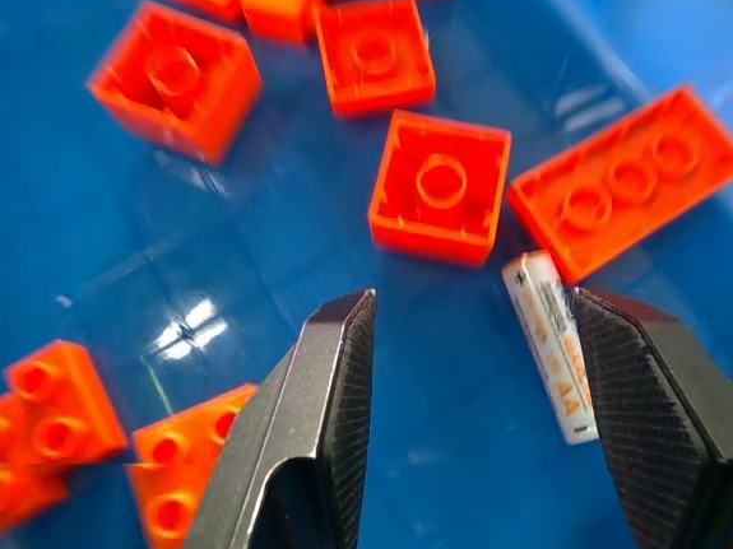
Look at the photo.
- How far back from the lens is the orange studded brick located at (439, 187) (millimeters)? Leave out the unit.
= 143
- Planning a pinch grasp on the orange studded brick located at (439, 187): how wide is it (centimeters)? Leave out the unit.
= 3.4
